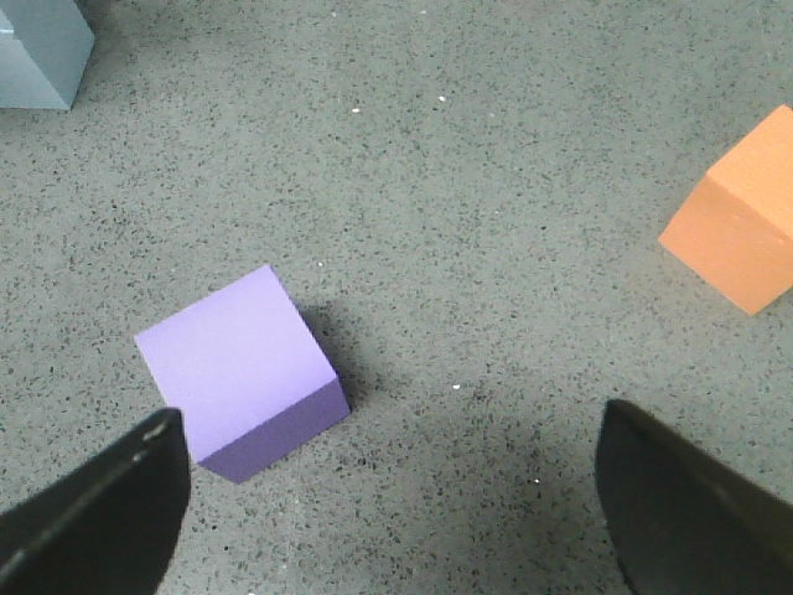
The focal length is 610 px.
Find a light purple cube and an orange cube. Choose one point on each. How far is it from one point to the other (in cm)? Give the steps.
Light purple cube: pixel (236, 360), depth ≈ 24.3 cm
Orange cube: pixel (731, 232), depth ≈ 28.4 cm
Offset in the image plane ≈ 22.5 cm
Depth offset = 28.4 - 24.3 = 4.1 cm
Total distance = √(offset in the image plane² + depth offset²) = √(22.5² + 4.1²) = 22.9 cm
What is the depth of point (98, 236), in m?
0.337
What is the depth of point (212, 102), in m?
0.375
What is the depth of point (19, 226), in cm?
34.0
